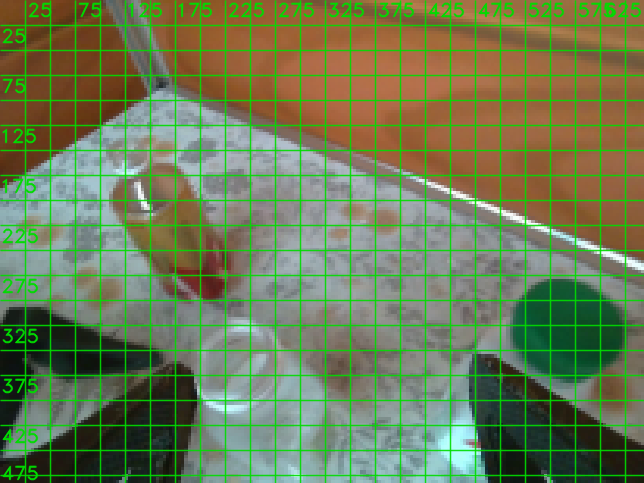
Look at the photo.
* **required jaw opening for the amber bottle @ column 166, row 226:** 2.6 in
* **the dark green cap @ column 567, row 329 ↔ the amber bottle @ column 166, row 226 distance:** 11.4 in
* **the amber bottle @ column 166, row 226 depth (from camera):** 12.8 in
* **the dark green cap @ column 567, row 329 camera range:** 6.1 in
